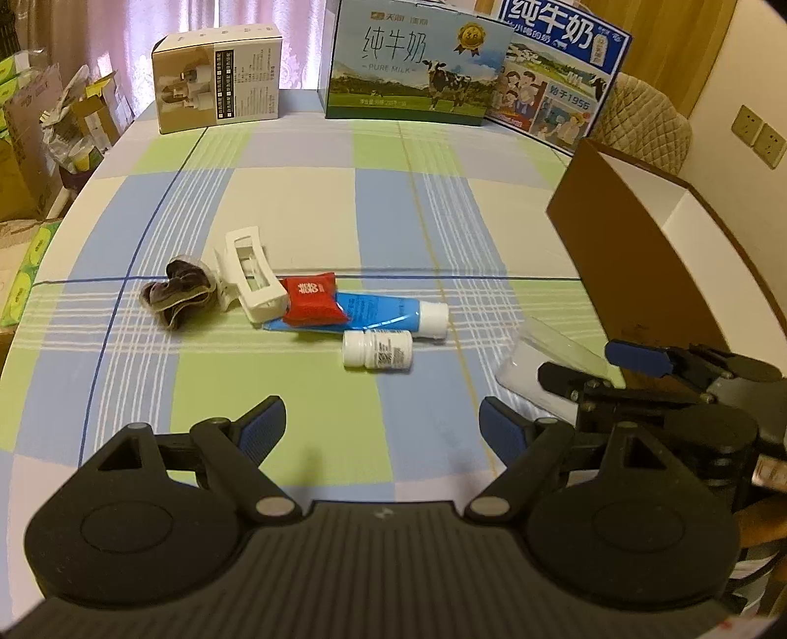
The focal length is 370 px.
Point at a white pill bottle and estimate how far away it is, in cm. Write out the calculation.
Position in the image: (378, 349)
Edge pixels: (341, 350), (412, 351)
Size in pixels = √((412 - 341)² + (351 - 350)²) = 71 px
True size ≈ 4.9 cm
Depth = focal length · true size / size in pixels = 370 · 4.9 / 71 = 25.5 cm
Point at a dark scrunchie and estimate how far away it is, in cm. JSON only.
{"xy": [180, 290], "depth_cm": 22.8}
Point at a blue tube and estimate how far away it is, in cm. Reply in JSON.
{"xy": [379, 315], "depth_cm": 27.7}
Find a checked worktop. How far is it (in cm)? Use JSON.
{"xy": [345, 207], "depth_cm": 37.4}
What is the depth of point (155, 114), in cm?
45.6
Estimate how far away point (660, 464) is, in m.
0.064
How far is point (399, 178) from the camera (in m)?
0.423
